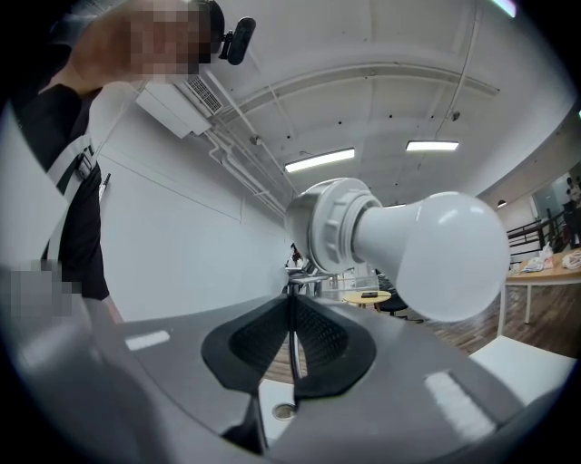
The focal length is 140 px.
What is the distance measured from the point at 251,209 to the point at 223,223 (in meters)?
1.033

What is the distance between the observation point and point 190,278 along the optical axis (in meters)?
1.637

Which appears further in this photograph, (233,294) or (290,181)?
(290,181)

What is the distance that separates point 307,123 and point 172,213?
2.709 meters

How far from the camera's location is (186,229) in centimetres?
170.4

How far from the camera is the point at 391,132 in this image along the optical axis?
224.2cm

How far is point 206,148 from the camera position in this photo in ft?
6.983

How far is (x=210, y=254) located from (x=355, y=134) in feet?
11.988

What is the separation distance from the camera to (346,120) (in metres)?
2.099

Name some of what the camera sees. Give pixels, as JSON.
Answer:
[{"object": "ribbed white socket", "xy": [329, 227]}]

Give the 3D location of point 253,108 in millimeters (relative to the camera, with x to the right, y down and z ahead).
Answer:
(-614, -1835, 1634)

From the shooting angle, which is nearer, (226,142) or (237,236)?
(226,142)

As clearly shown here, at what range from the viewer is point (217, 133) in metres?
1.624

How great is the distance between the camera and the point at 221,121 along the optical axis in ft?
5.447

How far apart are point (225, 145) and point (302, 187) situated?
3.038m

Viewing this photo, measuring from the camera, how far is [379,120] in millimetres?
2019

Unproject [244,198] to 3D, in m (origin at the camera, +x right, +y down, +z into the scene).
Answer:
(-1.199, -0.744, 3.163)

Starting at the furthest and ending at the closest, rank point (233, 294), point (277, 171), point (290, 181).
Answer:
point (277, 171) → point (290, 181) → point (233, 294)
